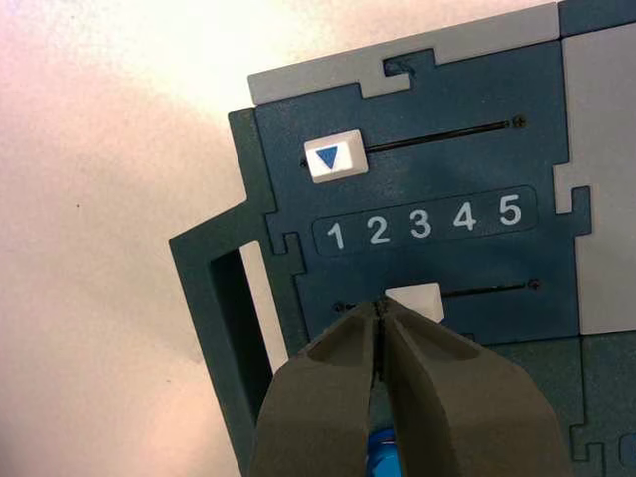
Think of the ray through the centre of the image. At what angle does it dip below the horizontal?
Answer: 69 degrees
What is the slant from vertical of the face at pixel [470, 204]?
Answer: 89 degrees
